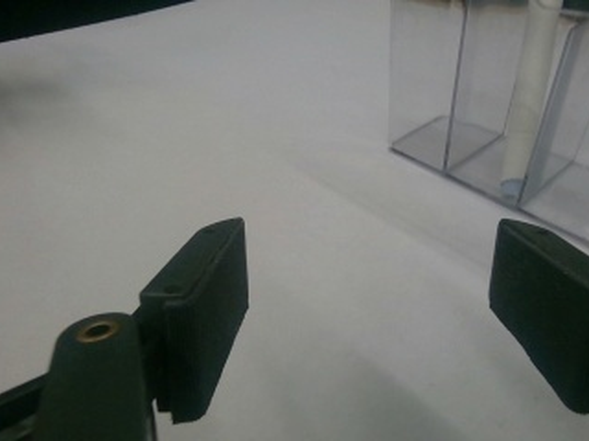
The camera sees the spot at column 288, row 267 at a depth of 16.8 centimeters.
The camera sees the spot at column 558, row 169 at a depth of 15.1 centimeters.
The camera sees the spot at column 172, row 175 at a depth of 23.2 centimeters.
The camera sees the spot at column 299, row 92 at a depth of 30.8 centimeters.
